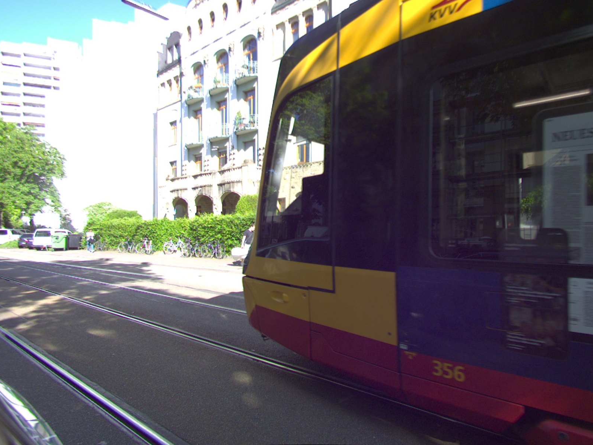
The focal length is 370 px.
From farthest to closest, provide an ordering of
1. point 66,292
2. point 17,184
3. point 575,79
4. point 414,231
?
point 17,184 > point 66,292 > point 414,231 > point 575,79

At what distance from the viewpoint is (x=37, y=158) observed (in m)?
40.6

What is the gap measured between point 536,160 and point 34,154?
161ft

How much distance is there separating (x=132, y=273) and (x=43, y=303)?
19.1 ft

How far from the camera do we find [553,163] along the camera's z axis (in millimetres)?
1934

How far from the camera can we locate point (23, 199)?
37721 mm

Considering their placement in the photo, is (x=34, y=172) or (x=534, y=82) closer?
(x=534, y=82)

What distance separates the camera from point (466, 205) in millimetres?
2238

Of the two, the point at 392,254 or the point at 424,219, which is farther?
the point at 392,254

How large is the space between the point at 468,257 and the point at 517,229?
0.35m

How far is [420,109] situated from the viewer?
8.36ft

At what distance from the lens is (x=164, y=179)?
33461 millimetres

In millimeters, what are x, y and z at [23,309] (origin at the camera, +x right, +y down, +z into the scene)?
(-5204, 1610, 7316)

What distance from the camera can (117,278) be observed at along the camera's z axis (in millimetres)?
12073

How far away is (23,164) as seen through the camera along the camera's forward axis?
3836 centimetres

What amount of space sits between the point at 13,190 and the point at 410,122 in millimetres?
45544

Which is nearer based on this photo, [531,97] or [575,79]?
[575,79]

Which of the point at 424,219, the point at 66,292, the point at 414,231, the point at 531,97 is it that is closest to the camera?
the point at 531,97

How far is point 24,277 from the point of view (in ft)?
41.7

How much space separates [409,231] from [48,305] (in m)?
7.72

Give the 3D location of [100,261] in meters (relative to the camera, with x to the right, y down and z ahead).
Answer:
(-10.71, 2.08, 20.77)

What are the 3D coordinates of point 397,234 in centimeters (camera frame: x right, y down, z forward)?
(71, 9, 258)

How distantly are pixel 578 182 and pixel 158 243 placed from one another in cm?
2232
